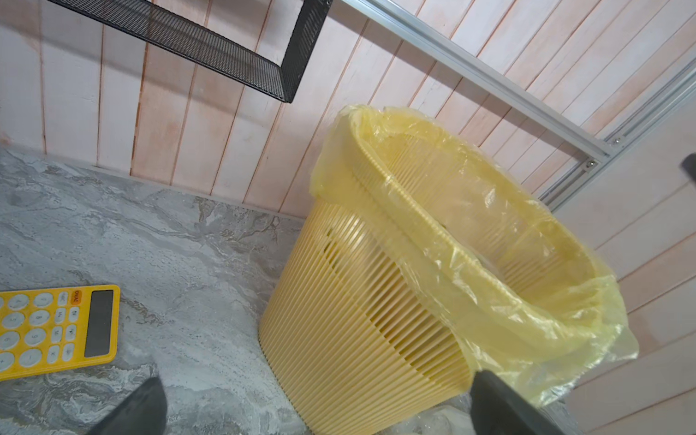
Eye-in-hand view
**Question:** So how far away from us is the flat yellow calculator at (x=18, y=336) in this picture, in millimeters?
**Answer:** 269 millimeters

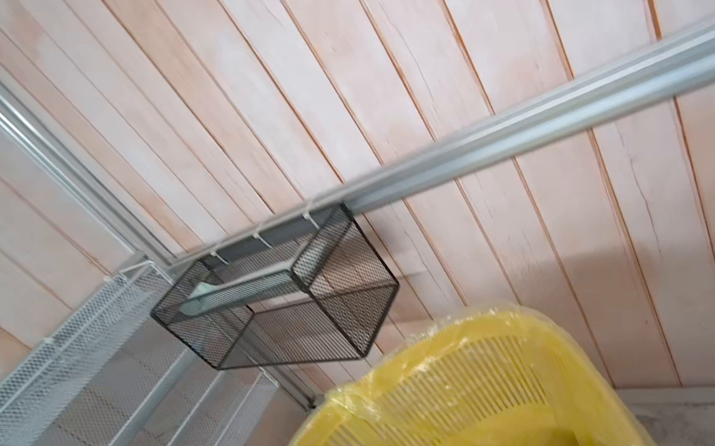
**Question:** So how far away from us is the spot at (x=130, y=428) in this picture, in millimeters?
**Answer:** 673 millimeters

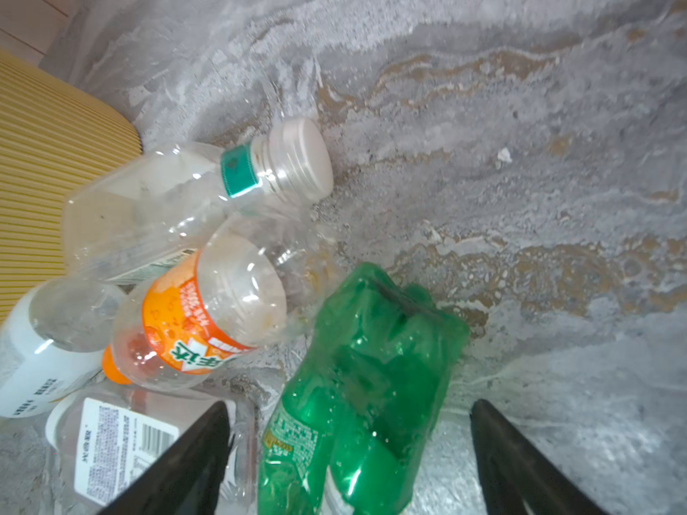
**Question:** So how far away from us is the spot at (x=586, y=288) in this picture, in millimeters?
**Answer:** 112 millimeters

